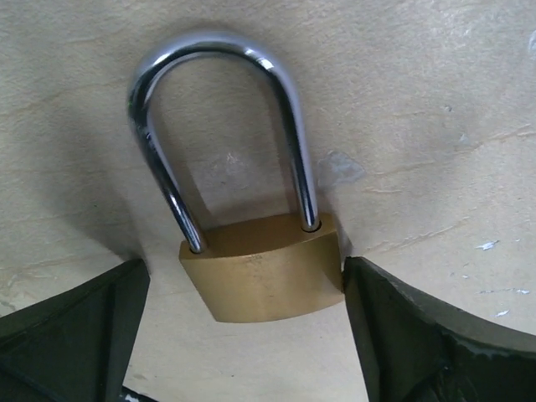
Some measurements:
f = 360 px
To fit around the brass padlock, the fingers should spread 48 mm.
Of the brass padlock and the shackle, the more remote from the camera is the brass padlock.
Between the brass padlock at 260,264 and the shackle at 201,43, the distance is 71 mm.
